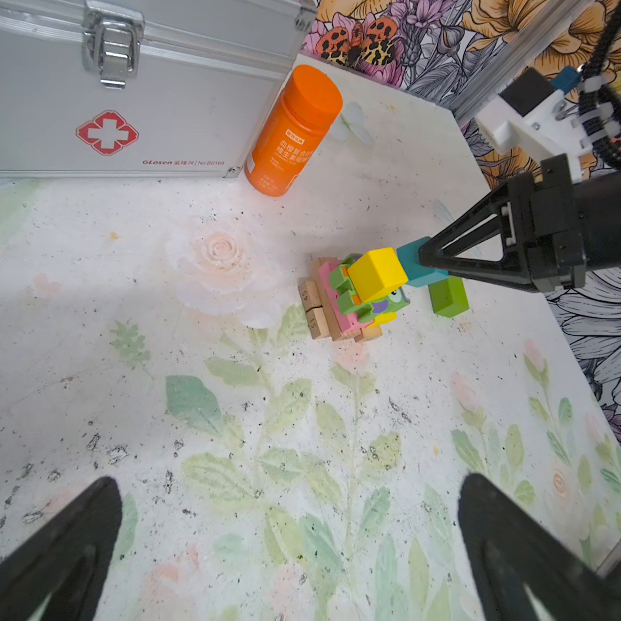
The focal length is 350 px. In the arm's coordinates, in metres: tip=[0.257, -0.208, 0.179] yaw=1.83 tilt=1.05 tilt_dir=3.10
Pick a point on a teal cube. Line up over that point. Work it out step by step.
Teal cube: pixel (424, 275)
Where the gripper would land: (167, 507)
Error right in the image ≈ 0.163 m
Error up in the image ≈ 0.158 m
Image right, in the arm's axes = (cos(yaw), sin(yaw)) = (cos(1.83), sin(1.83)) = (-0.256, 0.967)
Image up, in the arm's axes = (-sin(yaw), cos(yaw)) = (-0.967, -0.256)
Move = error right * image right + error up * image up = 0.163 * (-0.256, 0.967) + 0.158 * (-0.967, -0.256) = (-0.195, 0.117) m
Goal = tip + move = (0.257, -0.208) + (-0.195, 0.117) = (0.062, -0.091) m
Distance to move = sqrt((-0.195)^2 + 0.117^2) = 0.227 m
Lined up before the move (within 0.02 m)? 0.227 >= 0.02, so no
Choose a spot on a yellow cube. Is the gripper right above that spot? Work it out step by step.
Yellow cube: pixel (379, 275)
Where the gripper would land: (167, 507)
Error right in the image ≈ 0.115 m
Error up in the image ≈ 0.145 m
Image right, in the arm's axes = (cos(yaw), sin(yaw)) = (cos(1.83), sin(1.83)) = (-0.256, 0.967)
Image up, in the arm's axes = (-sin(yaw), cos(yaw)) = (-0.967, -0.256)
Move = error right * image right + error up * image up = 0.115 * (-0.256, 0.967) + 0.145 * (-0.967, -0.256) = (-0.170, 0.074) m
Goal = tip + move = (0.257, -0.208) + (-0.170, 0.074) = (0.087, -0.134) m
Distance to move = sqrt((-0.170)^2 + 0.074^2) = 0.185 m
Lined up (within 0.02 m)? 0.185 >= 0.02, so no
